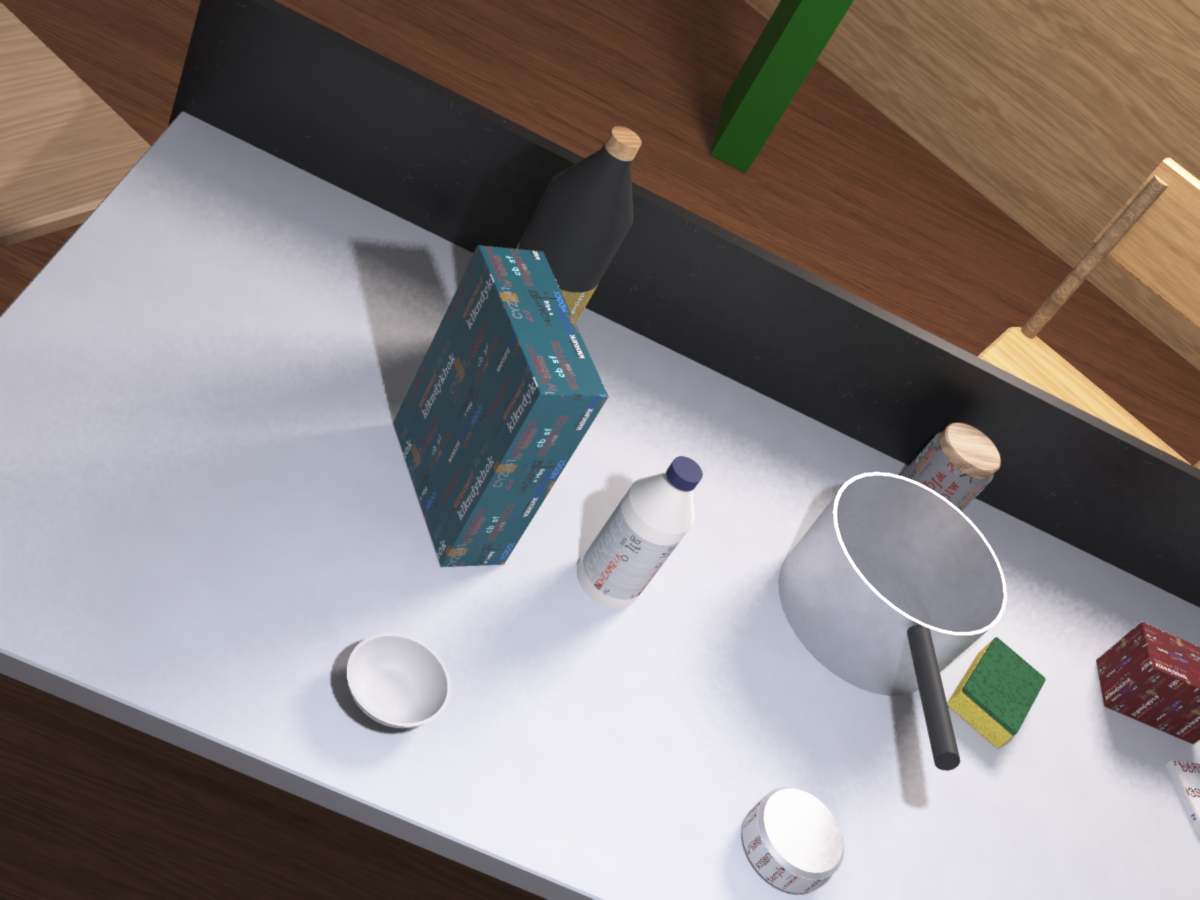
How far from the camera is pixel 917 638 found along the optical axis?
4.175 ft

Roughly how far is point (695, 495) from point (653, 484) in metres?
0.240

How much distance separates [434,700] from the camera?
112.2 centimetres

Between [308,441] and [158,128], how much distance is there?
4.987 ft

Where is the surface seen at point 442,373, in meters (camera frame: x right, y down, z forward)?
(-0.142, -0.069, 1.237)

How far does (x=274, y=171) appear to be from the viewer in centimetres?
151.0

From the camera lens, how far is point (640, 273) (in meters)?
1.542

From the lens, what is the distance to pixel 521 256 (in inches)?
47.01

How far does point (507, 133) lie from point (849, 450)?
54.4 cm

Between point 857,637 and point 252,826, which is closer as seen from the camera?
point 857,637

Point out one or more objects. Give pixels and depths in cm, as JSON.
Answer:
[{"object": "pot", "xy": [912, 575], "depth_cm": 149.0}, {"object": "can", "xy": [793, 840], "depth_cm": 115.7}]

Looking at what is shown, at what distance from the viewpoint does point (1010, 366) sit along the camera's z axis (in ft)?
7.772

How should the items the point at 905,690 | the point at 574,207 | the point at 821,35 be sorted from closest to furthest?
the point at 574,207 → the point at 905,690 → the point at 821,35

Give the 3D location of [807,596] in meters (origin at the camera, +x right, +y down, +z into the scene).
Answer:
(0.206, 0.145, 1.356)

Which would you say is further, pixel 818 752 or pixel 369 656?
pixel 818 752

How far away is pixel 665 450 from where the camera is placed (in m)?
1.479

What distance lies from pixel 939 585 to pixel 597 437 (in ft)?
1.312

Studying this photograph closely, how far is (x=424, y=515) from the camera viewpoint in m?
1.267
